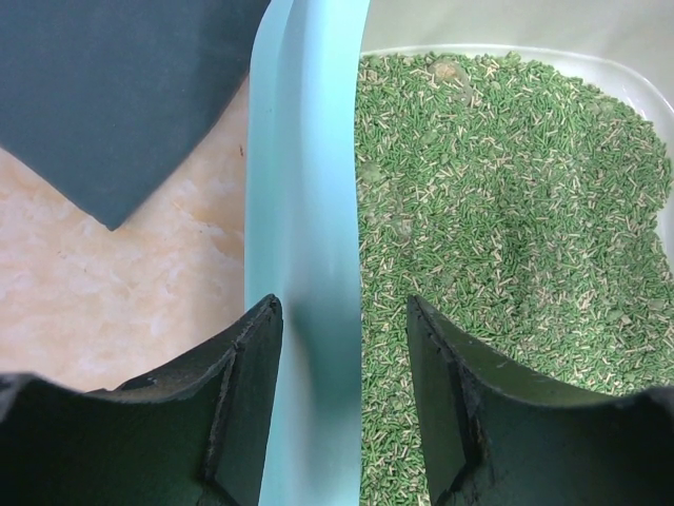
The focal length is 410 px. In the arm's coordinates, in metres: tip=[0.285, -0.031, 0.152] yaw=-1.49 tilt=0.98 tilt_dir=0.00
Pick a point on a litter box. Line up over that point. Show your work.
Litter box: at (612, 44)
Spot straight below the gripper: (344, 306)
Error right in the image ~ 0.202 m
Error up in the image ~ 0.181 m
Image right, in the arm's axes = (cos(yaw), sin(yaw)) = (cos(-1.49), sin(-1.49)) = (0.081, -0.997)
Image up, in the arm's axes = (-sin(yaw), cos(yaw)) = (0.997, 0.081)
Move = error right * image right + error up * image up = 0.202 * (0.081, -0.997) + 0.181 * (0.997, 0.081) = (0.197, -0.187) m
New position = tip + move = (0.285, -0.031) + (0.197, -0.187) = (0.482, -0.218) m
Distance to move = sqrt(0.197**2 + (-0.187)**2) = 0.272 m
Lined up before the move (within 0.02 m)? 0.272 >= 0.02, so no
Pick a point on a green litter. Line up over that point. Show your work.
Green litter: at (513, 185)
Spot straight below the gripper: (344, 306)
Error right in the image ~ 0.135 m
Error up in the image ~ 0.083 m
Image right, in the arm's axes = (cos(yaw), sin(yaw)) = (cos(-1.49), sin(-1.49)) = (0.081, -0.997)
Image up, in the arm's axes = (-sin(yaw), cos(yaw)) = (0.997, 0.081)
Move = error right * image right + error up * image up = 0.135 * (0.081, -0.997) + 0.083 * (0.997, 0.081) = (0.094, -0.128) m
New position = tip + move = (0.285, -0.031) + (0.094, -0.128) = (0.379, -0.159) m
Distance to move = sqrt(0.094**2 + (-0.128)**2) = 0.159 m
Lined up before the move (within 0.02 m)? 0.159 >= 0.02, so no
